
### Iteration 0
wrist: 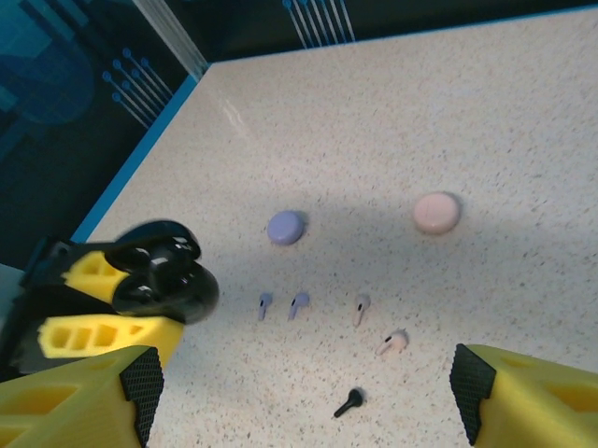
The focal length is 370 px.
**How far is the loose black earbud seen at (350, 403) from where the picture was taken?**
340 mm.

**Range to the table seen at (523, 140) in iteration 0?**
419 mm.


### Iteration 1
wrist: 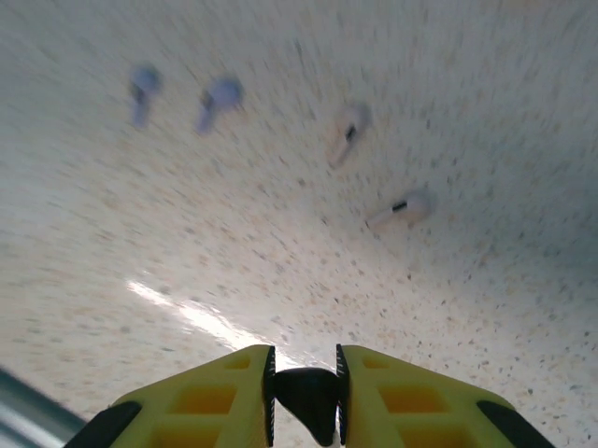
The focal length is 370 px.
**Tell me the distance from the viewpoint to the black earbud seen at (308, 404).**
93 mm.

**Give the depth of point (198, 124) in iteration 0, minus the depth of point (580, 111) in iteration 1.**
575 mm.

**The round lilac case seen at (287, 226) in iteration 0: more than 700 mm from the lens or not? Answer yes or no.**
No.


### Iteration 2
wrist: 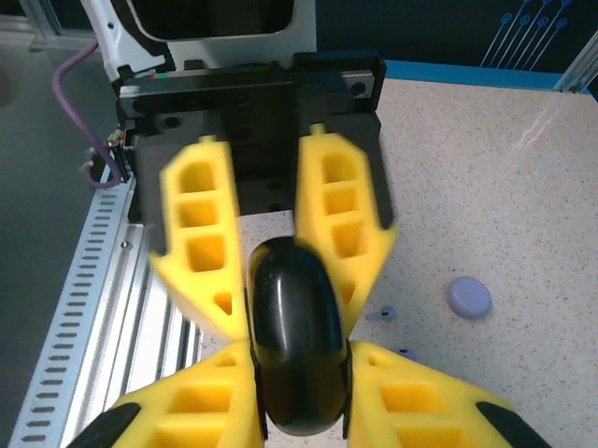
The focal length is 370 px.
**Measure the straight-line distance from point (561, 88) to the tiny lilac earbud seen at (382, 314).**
703 mm.


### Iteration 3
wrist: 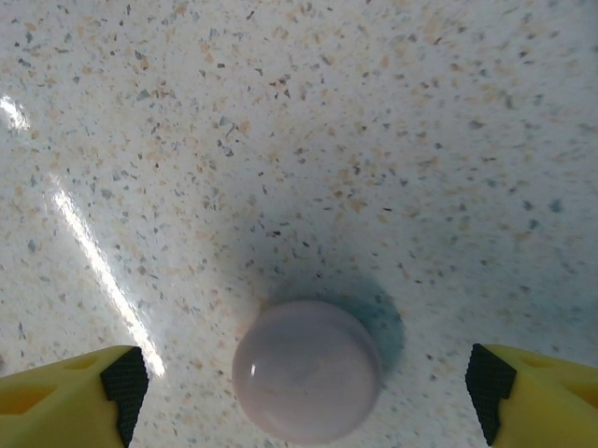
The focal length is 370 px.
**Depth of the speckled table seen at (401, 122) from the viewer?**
116 mm.

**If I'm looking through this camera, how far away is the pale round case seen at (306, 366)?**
114 mm.

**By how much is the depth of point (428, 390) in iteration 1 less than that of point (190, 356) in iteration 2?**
293 mm.

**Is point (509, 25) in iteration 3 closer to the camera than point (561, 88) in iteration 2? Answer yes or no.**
Yes.

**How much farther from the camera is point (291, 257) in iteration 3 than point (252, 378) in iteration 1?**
55 mm.

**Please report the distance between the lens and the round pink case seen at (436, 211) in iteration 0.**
396 mm.

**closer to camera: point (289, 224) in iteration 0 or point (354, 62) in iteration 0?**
Point (289, 224) in iteration 0.

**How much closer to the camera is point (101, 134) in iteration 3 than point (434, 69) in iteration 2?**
599 mm.

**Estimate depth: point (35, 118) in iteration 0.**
673 mm.

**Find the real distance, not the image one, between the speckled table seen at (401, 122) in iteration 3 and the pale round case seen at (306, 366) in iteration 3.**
83 mm.

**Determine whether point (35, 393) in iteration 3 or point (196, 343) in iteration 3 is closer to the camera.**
Point (35, 393) in iteration 3.

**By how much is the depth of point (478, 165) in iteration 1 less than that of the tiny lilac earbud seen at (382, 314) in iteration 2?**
213 mm.

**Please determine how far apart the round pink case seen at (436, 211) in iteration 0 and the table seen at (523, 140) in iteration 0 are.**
139 mm.

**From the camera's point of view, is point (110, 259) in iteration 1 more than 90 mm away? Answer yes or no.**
Yes.

